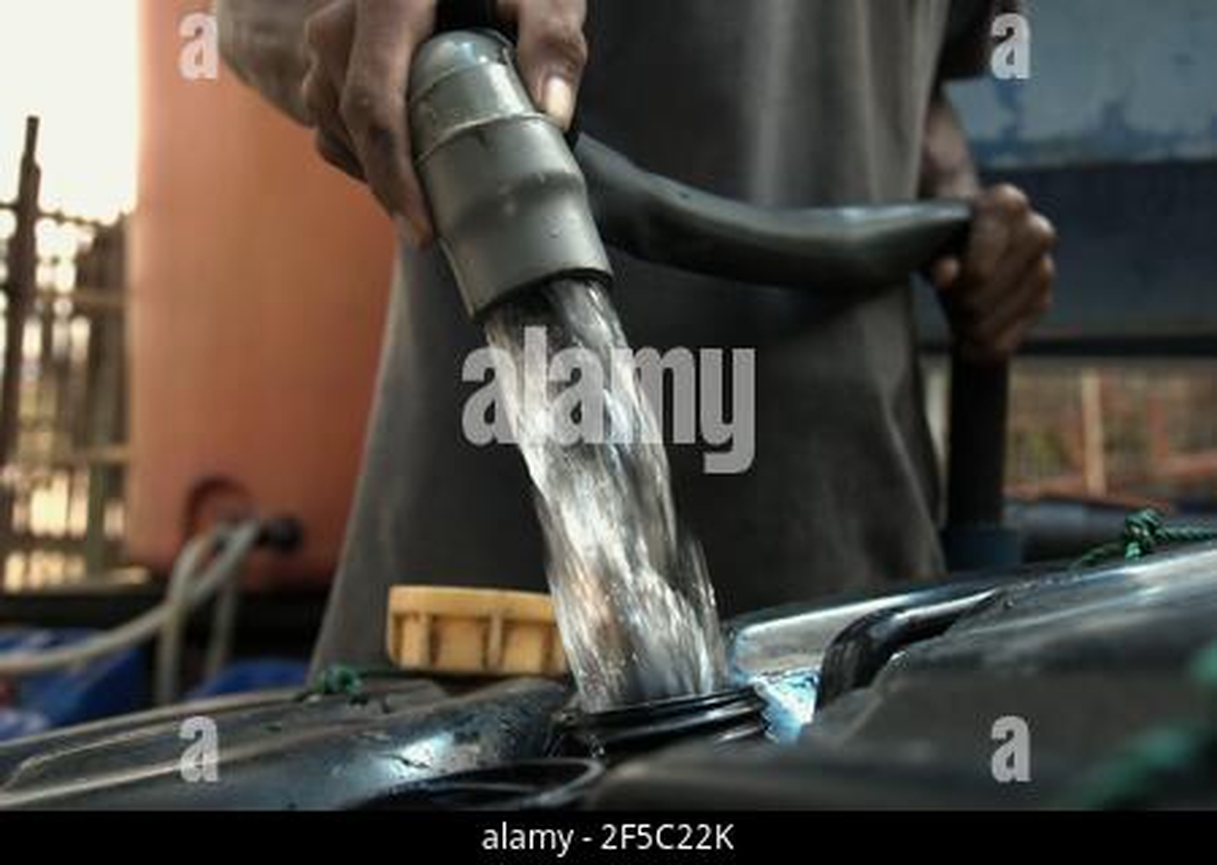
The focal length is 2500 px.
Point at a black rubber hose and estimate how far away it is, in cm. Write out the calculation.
Pixel: (764, 231)
Edges: (593, 206), (956, 244)
Size in the image = sqrt((956 - 593)^2 + (244 - 206)^2) = 365 px
Real size ≈ 21.2 cm
Depth = focal length * real size / size in the image = 2500 * 21.2 / 365 = 145.2 cm
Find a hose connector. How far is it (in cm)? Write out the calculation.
Pixel: (496, 174)
Edges: (442, 36), (539, 285)
Size in the image = sqrt((539 - 442)^2 + (285 - 36)^2) = 267 px
Real size ≈ 12.9 cm
Depth = focal length * real size / size in the image = 2500 * 12.9 / 267 = 120.8 cm
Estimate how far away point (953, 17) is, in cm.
179.7
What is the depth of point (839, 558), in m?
1.58
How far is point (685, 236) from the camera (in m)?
1.42
